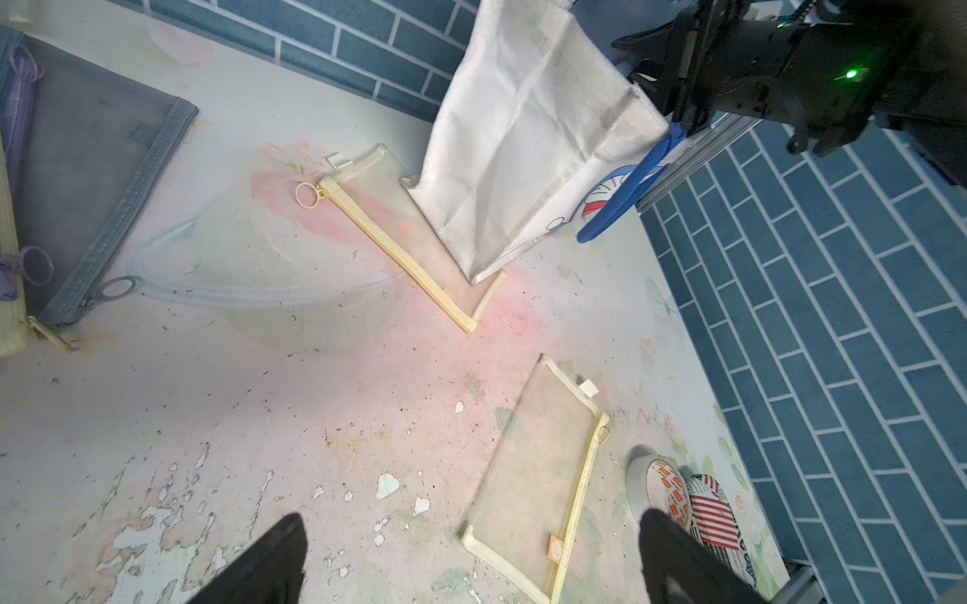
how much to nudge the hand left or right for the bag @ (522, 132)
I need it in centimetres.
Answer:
Right 5 centimetres
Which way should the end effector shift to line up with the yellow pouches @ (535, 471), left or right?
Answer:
Right
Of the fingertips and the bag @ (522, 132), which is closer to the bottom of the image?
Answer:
The fingertips
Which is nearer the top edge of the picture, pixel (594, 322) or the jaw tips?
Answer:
Pixel (594, 322)
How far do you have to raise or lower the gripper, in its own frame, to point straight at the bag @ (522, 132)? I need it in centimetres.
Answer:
Up 9 centimetres
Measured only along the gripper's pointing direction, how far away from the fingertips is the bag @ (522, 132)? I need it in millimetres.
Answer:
304 millimetres
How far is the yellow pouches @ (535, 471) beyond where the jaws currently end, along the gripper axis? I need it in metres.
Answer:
0.20 metres
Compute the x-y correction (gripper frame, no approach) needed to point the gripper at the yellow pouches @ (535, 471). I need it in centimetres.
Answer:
Right 7 centimetres and down 21 centimetres
